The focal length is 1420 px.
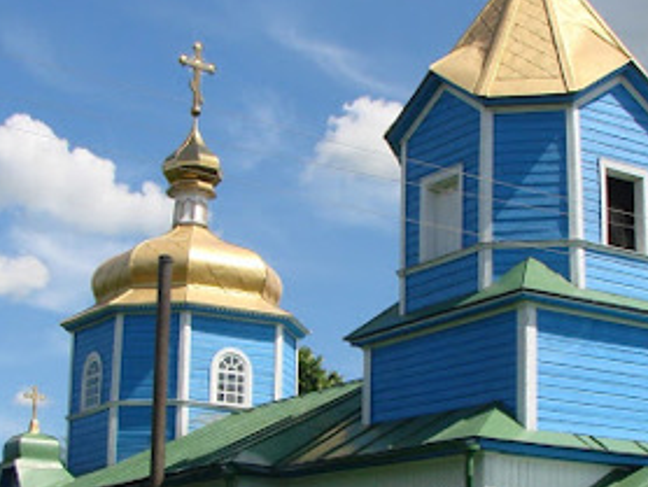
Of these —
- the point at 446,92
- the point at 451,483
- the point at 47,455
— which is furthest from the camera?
the point at 47,455

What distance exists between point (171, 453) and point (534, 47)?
9499 millimetres

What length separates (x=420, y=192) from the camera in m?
18.2

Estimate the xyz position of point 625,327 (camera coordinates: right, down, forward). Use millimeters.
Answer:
(3596, 995, 16720)

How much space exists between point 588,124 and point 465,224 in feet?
6.39

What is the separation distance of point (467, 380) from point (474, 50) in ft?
14.9

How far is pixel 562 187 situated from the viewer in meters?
17.0

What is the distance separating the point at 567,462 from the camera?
15.7 m

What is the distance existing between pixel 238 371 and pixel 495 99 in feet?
34.9

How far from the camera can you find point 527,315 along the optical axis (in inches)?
623

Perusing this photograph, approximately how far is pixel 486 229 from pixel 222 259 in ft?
34.6

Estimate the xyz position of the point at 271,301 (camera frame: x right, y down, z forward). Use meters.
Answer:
(-1.00, 1.12, 27.22)

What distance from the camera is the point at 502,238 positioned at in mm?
16916

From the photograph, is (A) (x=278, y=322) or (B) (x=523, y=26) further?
(A) (x=278, y=322)

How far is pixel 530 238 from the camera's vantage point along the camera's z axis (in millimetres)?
16881

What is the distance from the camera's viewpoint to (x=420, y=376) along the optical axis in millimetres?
17364

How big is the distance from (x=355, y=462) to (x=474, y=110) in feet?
15.2

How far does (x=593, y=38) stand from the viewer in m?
18.3

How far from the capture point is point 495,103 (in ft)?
56.9

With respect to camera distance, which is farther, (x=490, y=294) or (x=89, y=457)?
(x=89, y=457)

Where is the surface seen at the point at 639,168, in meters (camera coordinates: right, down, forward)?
(3.96, -0.94, 17.69)

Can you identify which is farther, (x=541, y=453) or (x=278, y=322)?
(x=278, y=322)

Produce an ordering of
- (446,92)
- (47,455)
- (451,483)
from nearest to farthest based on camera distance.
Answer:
1. (451,483)
2. (446,92)
3. (47,455)
